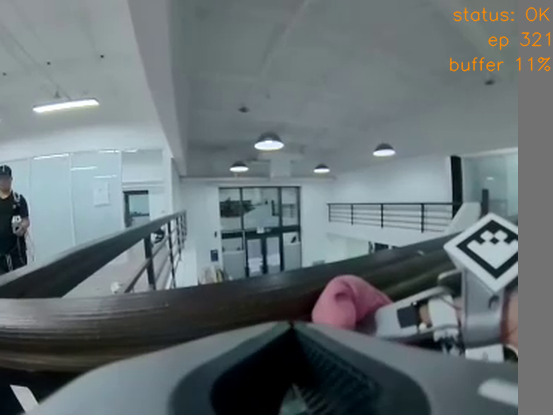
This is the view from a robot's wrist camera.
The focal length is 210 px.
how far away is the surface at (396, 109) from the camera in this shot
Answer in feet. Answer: About 14.9ft
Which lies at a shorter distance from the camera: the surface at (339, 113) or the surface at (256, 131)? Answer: The surface at (339, 113)
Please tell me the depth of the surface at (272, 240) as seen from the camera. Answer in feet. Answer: About 27.5ft
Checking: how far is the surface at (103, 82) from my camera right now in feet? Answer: About 10.9ft
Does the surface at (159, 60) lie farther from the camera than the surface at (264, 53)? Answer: No
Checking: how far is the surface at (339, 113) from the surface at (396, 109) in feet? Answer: About 4.9ft
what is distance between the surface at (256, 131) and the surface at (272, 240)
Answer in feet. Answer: About 13.9ft
